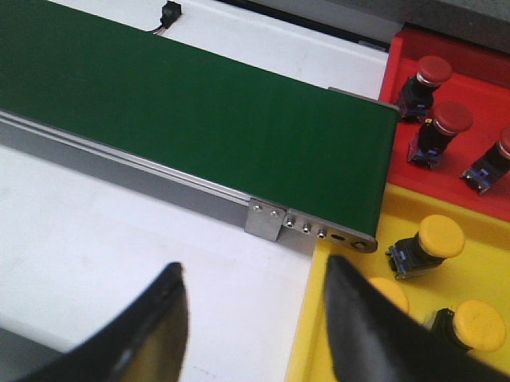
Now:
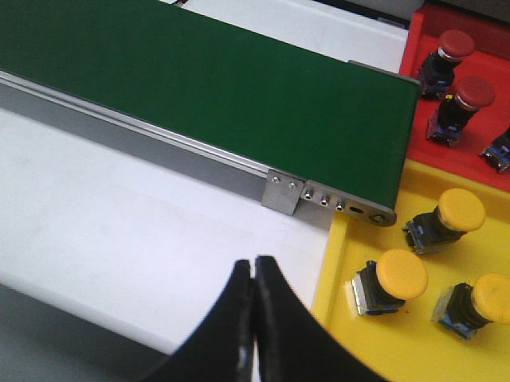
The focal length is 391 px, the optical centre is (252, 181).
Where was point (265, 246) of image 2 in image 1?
[249, 273]
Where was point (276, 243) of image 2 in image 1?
[259, 269]
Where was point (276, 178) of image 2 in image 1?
[257, 207]
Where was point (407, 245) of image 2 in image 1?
[390, 269]
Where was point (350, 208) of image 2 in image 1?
[331, 235]
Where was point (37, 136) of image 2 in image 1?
[18, 165]
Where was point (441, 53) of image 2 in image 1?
[419, 78]
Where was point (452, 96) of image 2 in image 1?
[431, 120]
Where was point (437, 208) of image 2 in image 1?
[417, 234]
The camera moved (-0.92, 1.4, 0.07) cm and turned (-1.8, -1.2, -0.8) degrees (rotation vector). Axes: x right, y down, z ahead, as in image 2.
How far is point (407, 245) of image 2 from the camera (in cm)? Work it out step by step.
Match in image 1: (390, 269)
Lens distortion: small
Without the rotation = (390, 269) rotated by (1.8, 1.2, 0.8) degrees = (397, 259)
Shift in y = 259 - 245 = 14 px
Pixels from centre = 259 - 181 = 78 px
Depth = (focal length * move down - pixels from centre * move ahead) / shift = (391 * 1.4 - 78 * 0.07) / 14 = (547.4 - 5.46) / 14 = 541.94 / 14 = 38.7 cm
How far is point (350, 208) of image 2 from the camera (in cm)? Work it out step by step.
Match in image 1: (331, 235)
Lens distortion: small
Without the rotation = (331, 235) rotated by (1.8, 1.2, 0.8) degrees = (339, 224)
Shift in y = 224 - 208 = 16 px
Pixels from centre = 224 - 181 = 43 px
Depth = (focal length * move down - pixels from centre * move ahead) / shift = (391 * 1.4 - 43 * 0.07) / 16 = (547.4 - 3.01) / 16 = 544.39 / 16 = 34.0 cm
